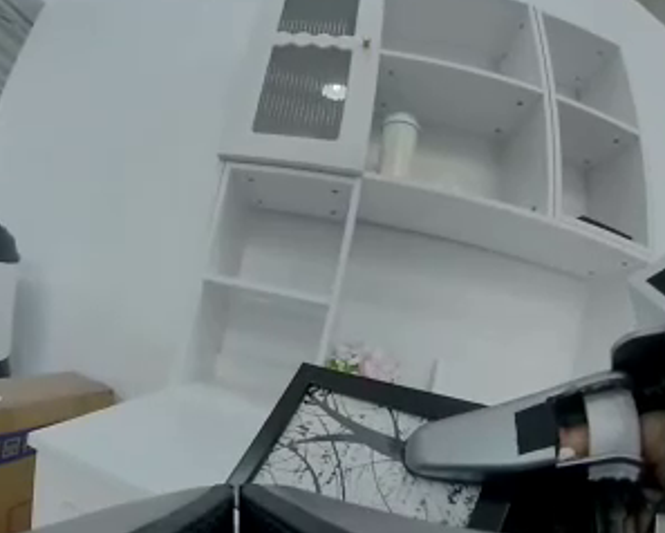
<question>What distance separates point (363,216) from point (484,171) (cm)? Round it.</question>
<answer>roughly 37 centimeters</answer>
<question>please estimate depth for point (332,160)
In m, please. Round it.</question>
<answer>I'd estimate 0.67 meters.</answer>
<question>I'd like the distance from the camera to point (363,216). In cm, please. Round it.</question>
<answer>88 centimeters, roughly.</answer>
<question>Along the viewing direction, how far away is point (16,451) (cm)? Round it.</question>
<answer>The depth is 39 centimeters.</answer>
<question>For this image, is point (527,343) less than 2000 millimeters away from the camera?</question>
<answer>Yes</answer>
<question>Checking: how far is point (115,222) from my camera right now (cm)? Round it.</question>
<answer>90 centimeters, roughly.</answer>
